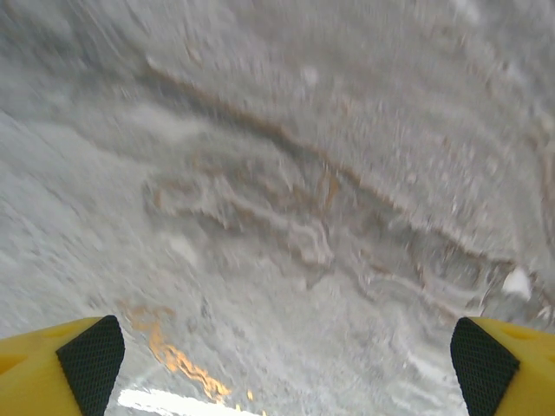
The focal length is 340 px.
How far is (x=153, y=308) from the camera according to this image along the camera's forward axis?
16.8 cm

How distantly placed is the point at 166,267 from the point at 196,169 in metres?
0.052

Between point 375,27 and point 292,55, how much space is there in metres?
0.055

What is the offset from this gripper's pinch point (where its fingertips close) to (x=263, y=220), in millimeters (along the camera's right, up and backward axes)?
(-11, 29, -87)

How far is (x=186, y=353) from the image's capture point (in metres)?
0.170

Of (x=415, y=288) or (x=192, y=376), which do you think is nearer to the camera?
(x=192, y=376)

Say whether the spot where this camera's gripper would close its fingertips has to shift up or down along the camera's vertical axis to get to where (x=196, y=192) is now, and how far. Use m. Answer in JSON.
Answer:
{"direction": "up", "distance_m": 0.043}

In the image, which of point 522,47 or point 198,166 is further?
point 522,47

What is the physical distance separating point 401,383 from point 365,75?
0.177 m

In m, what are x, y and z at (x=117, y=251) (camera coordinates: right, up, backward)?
(-0.080, -0.021, -0.166)

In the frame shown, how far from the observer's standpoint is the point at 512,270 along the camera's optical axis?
20.9 cm

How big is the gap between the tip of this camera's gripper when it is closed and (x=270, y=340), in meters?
0.092

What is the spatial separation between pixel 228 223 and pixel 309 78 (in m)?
0.091

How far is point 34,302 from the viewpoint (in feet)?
0.517

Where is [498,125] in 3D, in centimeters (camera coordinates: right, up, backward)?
(13.6, 5.2, -21.2)

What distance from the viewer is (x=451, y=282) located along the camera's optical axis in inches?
7.89

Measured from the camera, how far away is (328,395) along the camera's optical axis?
0.600 feet

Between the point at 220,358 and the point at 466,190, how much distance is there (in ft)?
0.560

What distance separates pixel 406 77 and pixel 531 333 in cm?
16.3

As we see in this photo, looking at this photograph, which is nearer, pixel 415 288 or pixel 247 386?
pixel 247 386

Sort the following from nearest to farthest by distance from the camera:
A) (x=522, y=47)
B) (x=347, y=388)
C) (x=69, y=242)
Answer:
(x=69, y=242), (x=347, y=388), (x=522, y=47)

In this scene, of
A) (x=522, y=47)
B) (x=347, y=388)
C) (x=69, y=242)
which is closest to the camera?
(x=69, y=242)

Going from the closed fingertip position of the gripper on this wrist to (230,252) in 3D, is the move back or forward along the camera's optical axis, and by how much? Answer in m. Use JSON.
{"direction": "forward", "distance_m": 0.083}

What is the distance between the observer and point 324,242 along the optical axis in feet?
0.611

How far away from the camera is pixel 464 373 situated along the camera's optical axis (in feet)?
0.289

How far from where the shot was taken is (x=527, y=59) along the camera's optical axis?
21.8 cm

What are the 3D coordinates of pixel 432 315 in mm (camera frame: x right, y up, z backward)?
(88, -63, -197)
